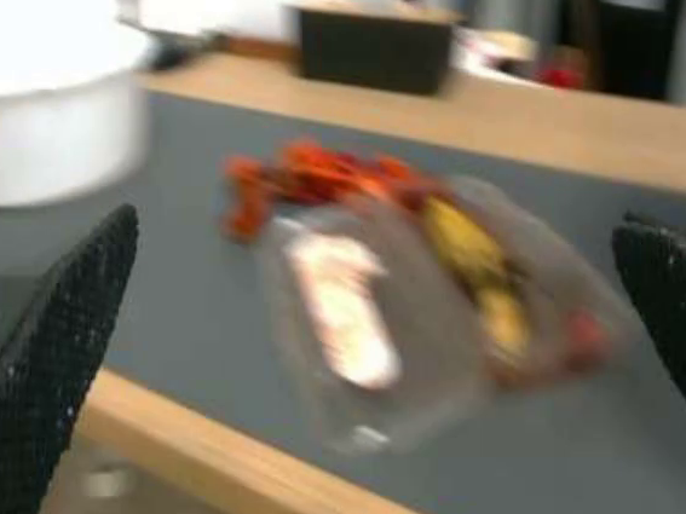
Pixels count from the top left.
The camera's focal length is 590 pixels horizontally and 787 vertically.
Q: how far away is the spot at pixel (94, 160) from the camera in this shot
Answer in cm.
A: 54.7 centimetres
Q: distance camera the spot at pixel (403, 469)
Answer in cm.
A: 32.6 centimetres
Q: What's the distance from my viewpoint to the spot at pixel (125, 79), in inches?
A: 21.6 inches
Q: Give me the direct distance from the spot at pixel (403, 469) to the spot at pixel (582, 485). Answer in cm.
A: 9.5 centimetres
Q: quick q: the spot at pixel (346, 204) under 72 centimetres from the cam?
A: Yes
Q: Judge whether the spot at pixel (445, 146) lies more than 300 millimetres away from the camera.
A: Yes
